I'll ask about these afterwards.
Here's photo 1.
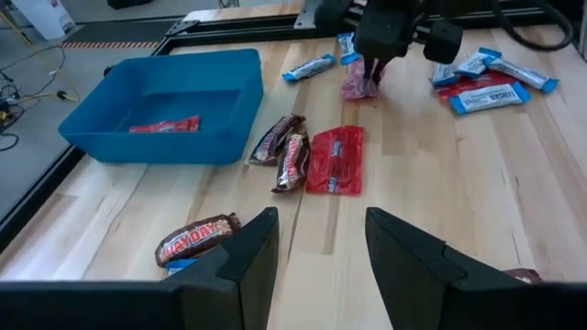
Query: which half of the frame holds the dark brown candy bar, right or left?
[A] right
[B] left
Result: [B] left
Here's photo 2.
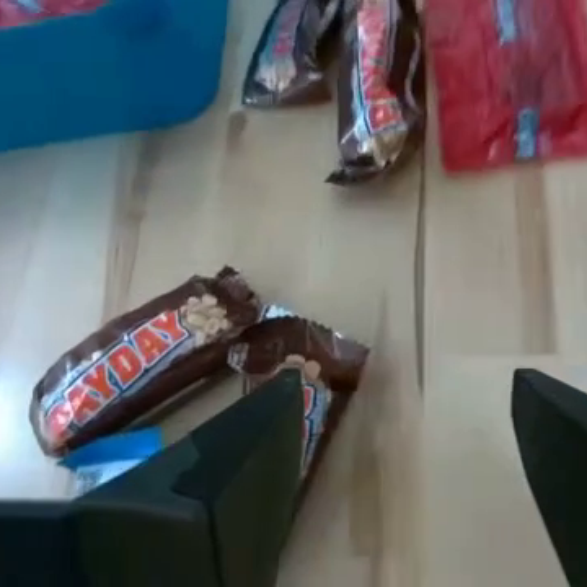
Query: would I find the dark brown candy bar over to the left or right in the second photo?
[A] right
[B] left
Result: [B] left
